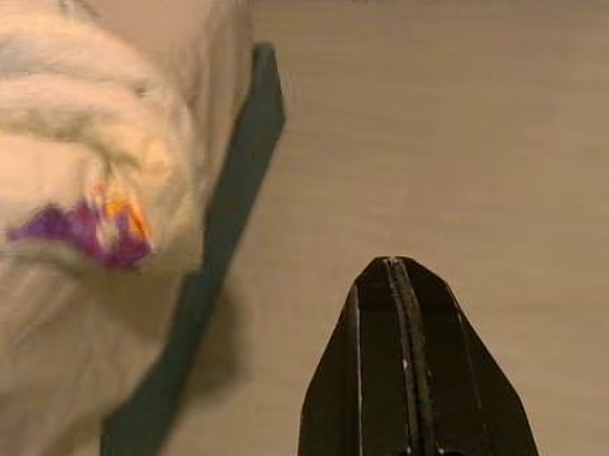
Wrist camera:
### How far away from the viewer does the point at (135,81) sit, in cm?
60.0 centimetres.

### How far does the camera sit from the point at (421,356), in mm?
76 millimetres.

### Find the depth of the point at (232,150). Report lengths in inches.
38.7 inches.

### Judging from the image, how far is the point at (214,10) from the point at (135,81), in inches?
12.6 inches.

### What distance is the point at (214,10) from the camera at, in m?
0.866 metres.

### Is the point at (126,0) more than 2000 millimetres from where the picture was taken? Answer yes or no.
No.

